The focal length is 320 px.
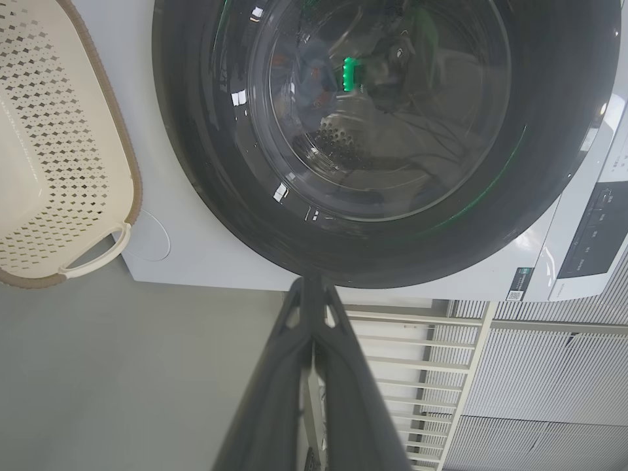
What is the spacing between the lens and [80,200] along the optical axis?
44.3 centimetres

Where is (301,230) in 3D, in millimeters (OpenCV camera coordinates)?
(-16, -6, 431)

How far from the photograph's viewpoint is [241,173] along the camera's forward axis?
0.40m

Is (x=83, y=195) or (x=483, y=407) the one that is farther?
(x=483, y=407)

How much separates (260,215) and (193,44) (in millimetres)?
205

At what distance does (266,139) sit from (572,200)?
37.6 cm

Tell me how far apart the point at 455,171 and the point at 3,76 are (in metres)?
0.56

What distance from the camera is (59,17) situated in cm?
32.8

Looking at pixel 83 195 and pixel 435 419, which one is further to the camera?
pixel 435 419

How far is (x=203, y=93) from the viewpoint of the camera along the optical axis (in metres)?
0.35

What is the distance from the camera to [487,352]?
1537 millimetres

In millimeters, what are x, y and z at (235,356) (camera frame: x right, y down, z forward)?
(-248, 390, 1040)

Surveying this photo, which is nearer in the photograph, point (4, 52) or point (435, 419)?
point (4, 52)

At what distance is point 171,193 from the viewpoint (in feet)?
1.54

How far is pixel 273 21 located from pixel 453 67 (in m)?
0.20

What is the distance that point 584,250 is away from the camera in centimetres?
40.4

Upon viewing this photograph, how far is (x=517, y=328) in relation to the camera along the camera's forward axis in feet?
4.59
